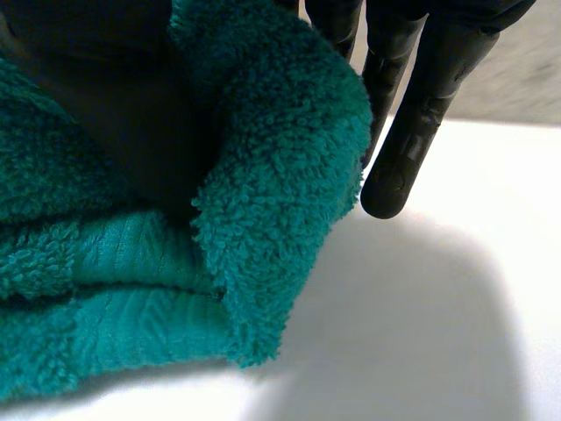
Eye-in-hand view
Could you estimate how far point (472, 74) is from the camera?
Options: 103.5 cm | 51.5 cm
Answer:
51.5 cm
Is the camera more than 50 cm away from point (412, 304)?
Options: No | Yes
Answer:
No
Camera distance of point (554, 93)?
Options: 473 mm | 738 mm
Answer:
473 mm
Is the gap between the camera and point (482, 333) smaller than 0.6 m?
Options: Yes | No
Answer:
Yes
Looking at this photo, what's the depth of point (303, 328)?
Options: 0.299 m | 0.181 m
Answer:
0.299 m
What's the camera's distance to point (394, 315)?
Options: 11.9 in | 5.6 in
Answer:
11.9 in
